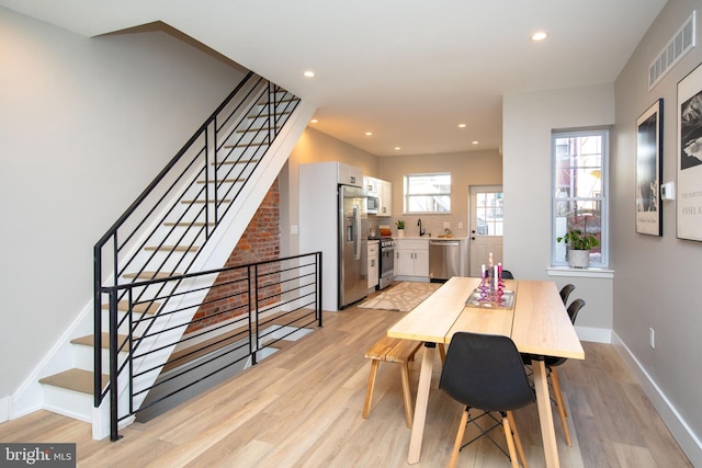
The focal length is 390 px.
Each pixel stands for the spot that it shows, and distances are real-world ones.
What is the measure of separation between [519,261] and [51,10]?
4653mm

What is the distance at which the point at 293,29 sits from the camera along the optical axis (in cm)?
293

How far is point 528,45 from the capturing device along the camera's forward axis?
125 inches

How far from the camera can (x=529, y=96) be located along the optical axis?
171 inches

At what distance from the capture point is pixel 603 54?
11.1ft

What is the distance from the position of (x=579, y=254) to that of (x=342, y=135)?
398cm

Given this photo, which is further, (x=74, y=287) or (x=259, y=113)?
(x=259, y=113)

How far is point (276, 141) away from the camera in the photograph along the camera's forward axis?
13.6ft

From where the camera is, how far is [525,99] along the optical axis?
4352mm

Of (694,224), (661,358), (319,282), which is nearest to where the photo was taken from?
(694,224)

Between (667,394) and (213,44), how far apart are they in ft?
13.6

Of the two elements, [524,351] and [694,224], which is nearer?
[524,351]

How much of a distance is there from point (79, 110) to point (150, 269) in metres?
1.41

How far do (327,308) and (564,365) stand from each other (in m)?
3.11

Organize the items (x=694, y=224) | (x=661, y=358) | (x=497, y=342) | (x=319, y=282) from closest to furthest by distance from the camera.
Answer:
1. (x=497, y=342)
2. (x=694, y=224)
3. (x=661, y=358)
4. (x=319, y=282)

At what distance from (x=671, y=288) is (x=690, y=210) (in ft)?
2.01

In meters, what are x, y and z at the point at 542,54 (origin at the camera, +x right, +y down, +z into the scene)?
(1.63, -1.53, 3.36)

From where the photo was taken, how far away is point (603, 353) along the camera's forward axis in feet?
12.5

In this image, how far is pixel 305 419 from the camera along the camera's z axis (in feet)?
8.57

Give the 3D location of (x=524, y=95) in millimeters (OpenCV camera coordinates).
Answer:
(1923, -1529, 4355)

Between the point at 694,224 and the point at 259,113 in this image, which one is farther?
the point at 259,113

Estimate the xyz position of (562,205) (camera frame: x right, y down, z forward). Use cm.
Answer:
(239, -32, 446)

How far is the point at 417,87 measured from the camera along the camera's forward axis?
4156mm
